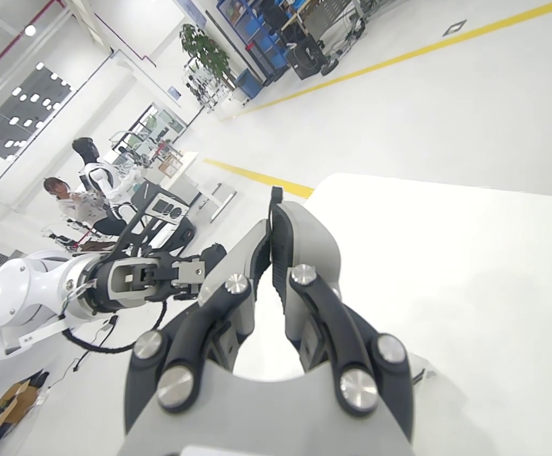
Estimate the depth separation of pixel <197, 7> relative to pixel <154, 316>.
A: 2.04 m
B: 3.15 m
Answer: A
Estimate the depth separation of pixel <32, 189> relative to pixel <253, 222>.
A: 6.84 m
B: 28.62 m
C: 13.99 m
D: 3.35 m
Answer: D
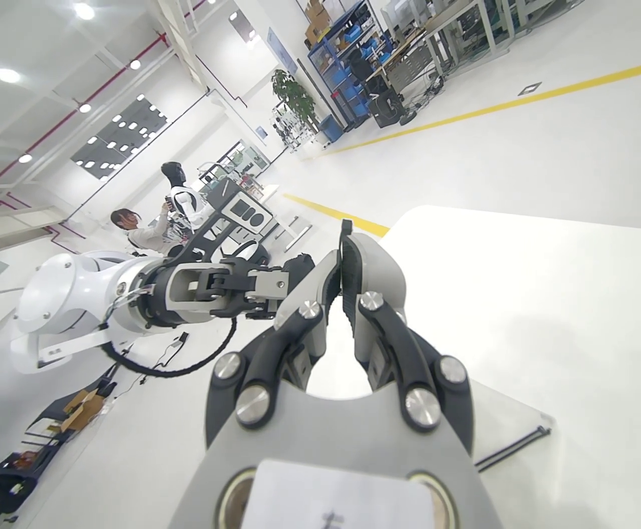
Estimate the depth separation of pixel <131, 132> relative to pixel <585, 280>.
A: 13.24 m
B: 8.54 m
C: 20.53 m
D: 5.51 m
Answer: D
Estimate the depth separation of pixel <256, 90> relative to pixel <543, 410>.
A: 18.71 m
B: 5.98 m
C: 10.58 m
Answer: B
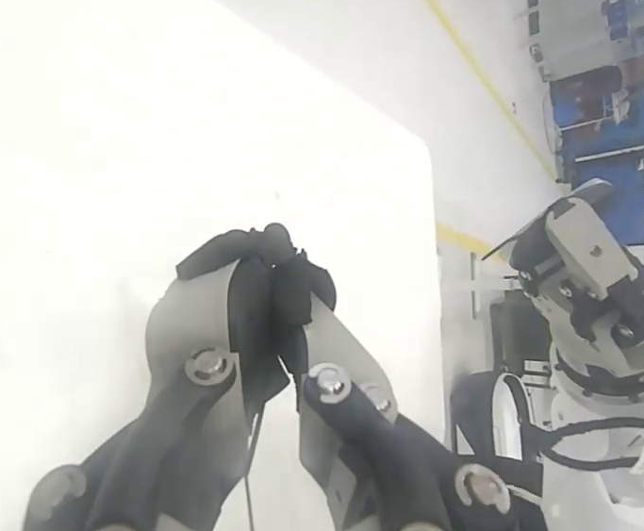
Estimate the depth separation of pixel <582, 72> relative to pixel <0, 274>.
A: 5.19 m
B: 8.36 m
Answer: A
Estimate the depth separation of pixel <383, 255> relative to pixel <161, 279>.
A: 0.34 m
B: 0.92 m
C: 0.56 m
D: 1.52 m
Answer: A
